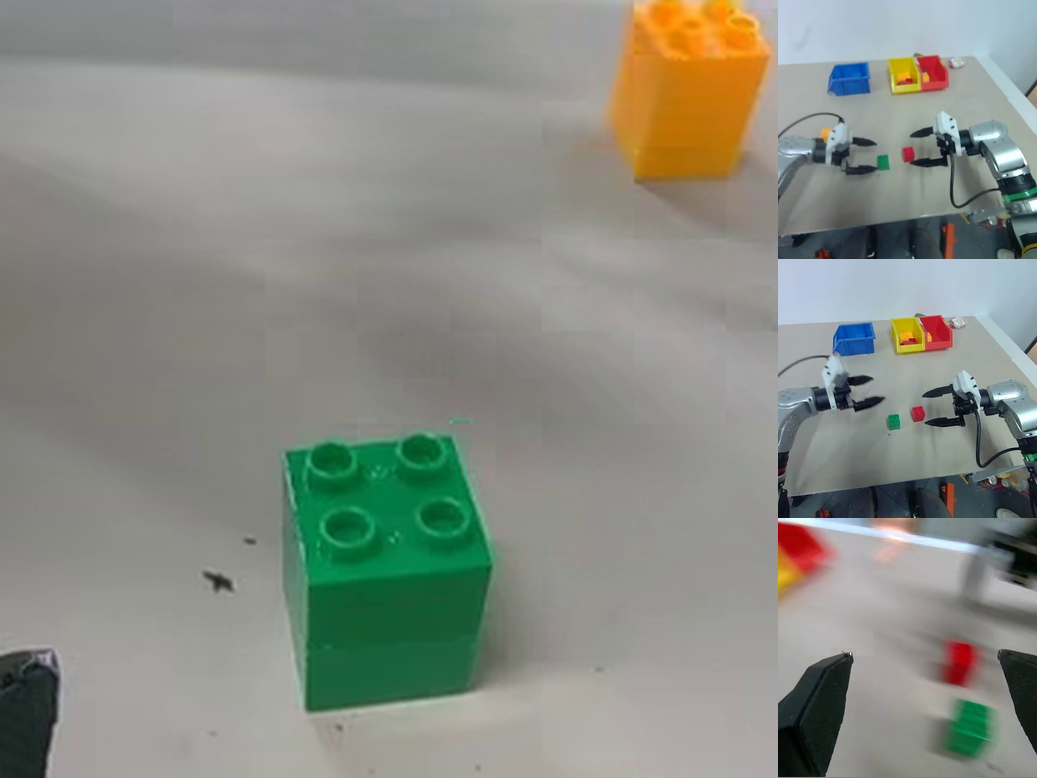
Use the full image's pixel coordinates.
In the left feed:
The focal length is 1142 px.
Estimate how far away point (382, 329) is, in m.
0.27
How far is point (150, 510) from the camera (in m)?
0.23
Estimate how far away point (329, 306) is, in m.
0.27
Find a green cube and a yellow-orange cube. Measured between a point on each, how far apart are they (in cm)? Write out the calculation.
Green cube: pixel (389, 574), depth ≈ 17.5 cm
Yellow-orange cube: pixel (692, 76), depth ≈ 29.0 cm
Difference across the image ≈ 15.1 cm
Depth difference = 29.0 - 17.5 = 11.5 cm
Distance = √(difference across the image² + depth difference²) = √(15.1² + 11.5²) = 19.0 cm
